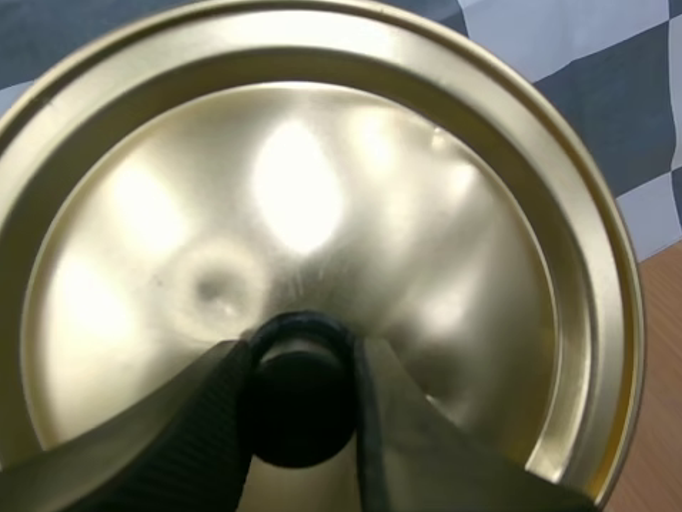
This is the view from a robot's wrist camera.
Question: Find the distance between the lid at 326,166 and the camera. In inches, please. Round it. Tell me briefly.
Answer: 6 inches from the camera.

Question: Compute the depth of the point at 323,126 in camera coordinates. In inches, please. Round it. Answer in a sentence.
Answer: I'd say 6 inches.

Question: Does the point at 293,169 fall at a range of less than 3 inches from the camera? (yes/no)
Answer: no

